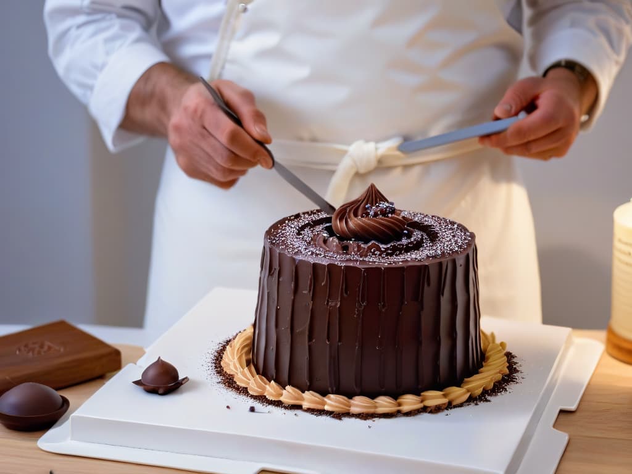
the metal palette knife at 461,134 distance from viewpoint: 132 cm.
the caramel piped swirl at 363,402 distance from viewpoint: 110 cm.
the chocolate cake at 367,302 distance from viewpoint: 109 cm.
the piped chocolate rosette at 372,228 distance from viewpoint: 113 cm.
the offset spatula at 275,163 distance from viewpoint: 128 cm.
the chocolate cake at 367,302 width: 19 cm.
